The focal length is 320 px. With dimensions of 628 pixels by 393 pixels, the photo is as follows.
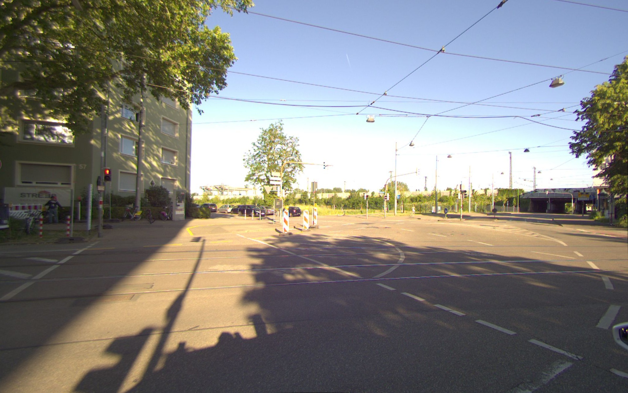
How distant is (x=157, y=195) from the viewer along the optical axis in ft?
88.2

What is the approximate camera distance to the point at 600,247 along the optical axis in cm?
1181

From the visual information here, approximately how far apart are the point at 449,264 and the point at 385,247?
2989 millimetres

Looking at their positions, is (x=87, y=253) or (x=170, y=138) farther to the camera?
(x=170, y=138)

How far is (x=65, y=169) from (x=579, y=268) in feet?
95.4

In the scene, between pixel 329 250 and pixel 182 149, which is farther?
pixel 182 149

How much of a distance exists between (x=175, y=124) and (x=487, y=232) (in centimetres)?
3136

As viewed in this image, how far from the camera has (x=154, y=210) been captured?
25.5 metres

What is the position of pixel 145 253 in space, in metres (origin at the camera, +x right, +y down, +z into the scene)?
(-4.82, 1.49, 9.10)

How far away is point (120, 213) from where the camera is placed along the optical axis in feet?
72.0

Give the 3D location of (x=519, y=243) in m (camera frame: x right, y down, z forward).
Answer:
(8.21, 1.72, 12.99)

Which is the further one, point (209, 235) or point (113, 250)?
point (209, 235)

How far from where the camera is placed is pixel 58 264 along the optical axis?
7.59 meters

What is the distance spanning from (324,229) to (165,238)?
27.4ft

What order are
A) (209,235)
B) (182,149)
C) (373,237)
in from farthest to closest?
(182,149)
(209,235)
(373,237)

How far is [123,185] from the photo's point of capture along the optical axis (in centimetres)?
2735

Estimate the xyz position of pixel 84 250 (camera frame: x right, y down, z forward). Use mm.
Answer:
(-6883, 1476, 9557)

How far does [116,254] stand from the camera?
8.98 meters

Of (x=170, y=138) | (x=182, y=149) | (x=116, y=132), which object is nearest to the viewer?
(x=116, y=132)

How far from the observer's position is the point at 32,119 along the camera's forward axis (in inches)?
880

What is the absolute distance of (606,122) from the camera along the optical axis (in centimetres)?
2829

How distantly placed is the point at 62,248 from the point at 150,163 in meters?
22.2

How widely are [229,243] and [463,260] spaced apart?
760 centimetres
